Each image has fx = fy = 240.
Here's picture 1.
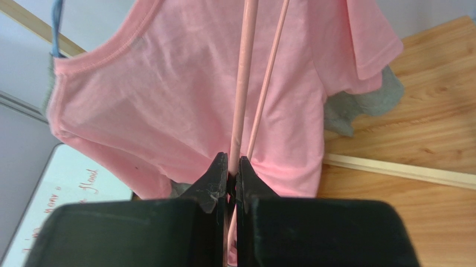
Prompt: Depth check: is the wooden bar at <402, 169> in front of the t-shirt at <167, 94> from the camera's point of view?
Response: No.

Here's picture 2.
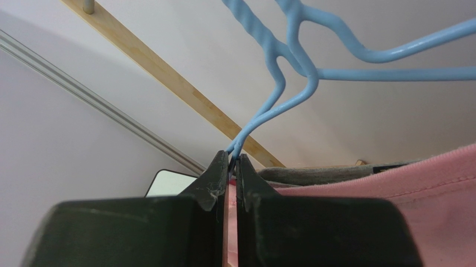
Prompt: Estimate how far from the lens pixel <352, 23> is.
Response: About 29.5 centimeters.

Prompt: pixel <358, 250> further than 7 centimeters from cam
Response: No.

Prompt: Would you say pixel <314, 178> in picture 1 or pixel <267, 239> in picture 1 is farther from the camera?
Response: Pixel <314, 178> in picture 1.

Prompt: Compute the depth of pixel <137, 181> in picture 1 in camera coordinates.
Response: About 43.7 centimeters.

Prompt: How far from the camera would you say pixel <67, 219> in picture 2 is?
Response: About 3.3 centimeters.

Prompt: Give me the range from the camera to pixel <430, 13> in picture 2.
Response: About 25.9 centimeters.

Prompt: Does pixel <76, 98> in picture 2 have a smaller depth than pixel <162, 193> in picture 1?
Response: No.

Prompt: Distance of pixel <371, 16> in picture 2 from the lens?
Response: About 28.0 centimeters.

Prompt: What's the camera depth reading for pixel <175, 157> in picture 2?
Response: About 88.5 centimeters.

